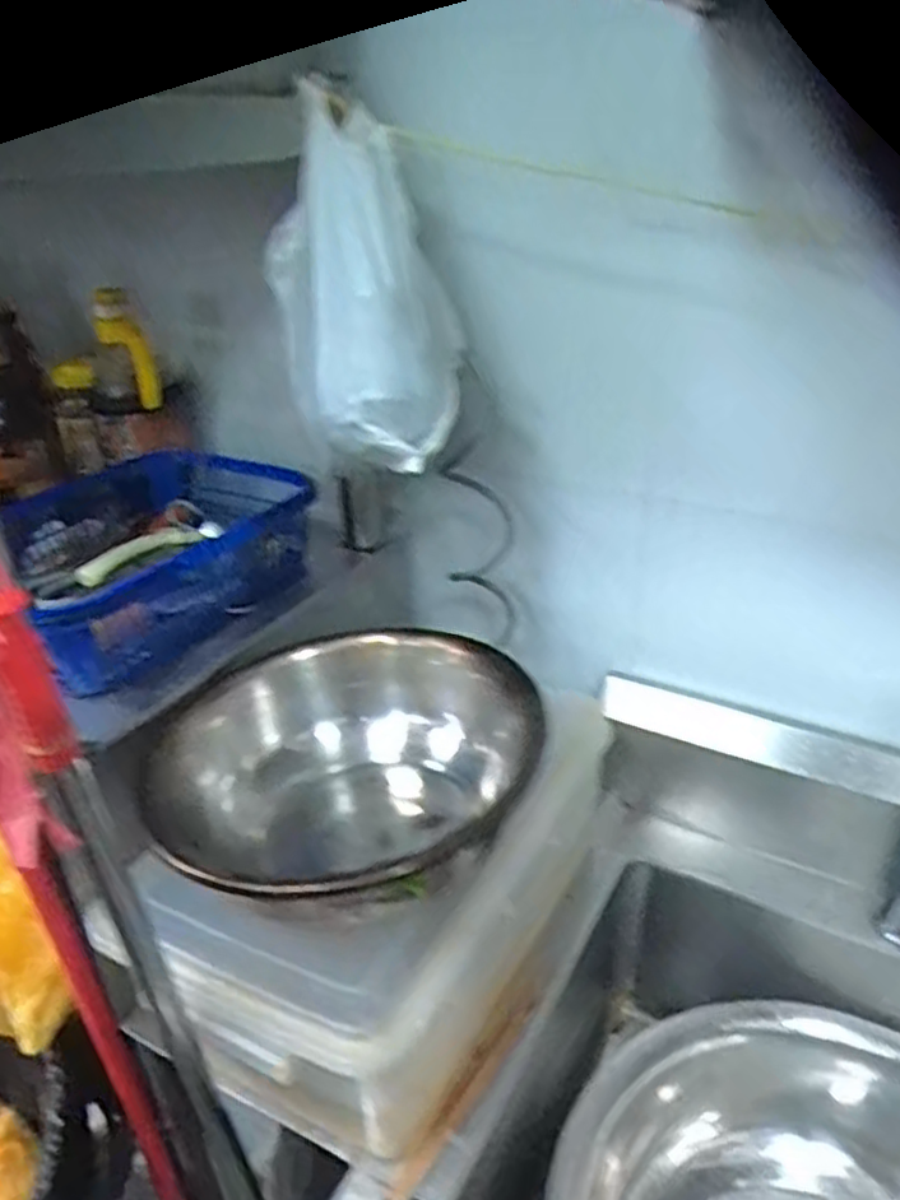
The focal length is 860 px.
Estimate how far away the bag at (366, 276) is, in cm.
75.1
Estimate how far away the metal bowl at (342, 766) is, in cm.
68.6
